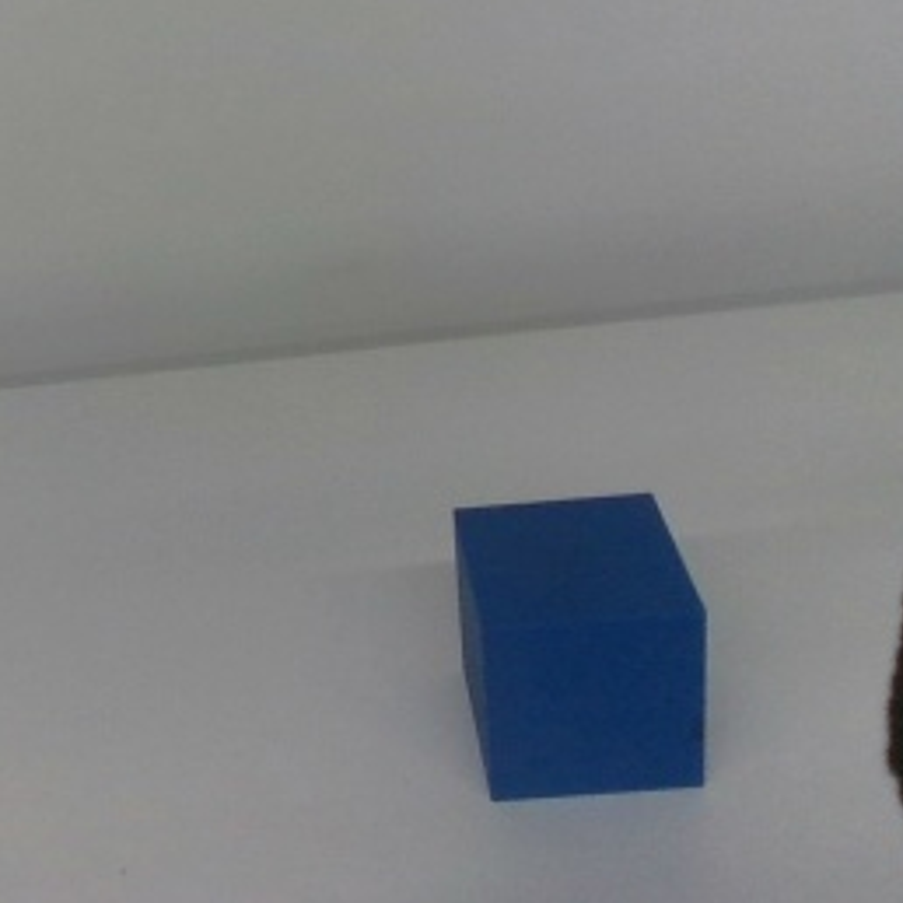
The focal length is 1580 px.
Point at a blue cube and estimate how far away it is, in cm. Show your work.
Pixel: (579, 603)
Edge pixels: (573, 502), (596, 792)
Size in the image = √((596 − 573)² + (792 − 502)²) = 291 px
Physical size ≈ 6.8 cm
Depth = focal length × physical size / size in the image = 1580 × 6.8 / 291 = 36.9 cm
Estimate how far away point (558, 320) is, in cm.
64.8
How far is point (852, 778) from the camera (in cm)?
37.2
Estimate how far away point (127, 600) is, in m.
0.465
